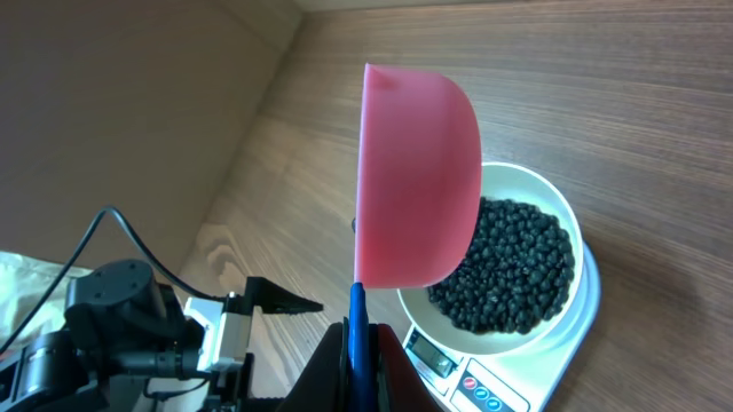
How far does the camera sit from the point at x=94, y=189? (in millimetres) 805 mm.
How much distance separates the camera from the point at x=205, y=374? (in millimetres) 359 mm.
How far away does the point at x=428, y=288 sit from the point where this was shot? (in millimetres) 382 mm.
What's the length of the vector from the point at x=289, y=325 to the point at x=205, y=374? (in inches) 10.2 in.
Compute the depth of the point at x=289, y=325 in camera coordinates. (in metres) 0.615 m.
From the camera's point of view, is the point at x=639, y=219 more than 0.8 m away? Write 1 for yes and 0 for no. 0
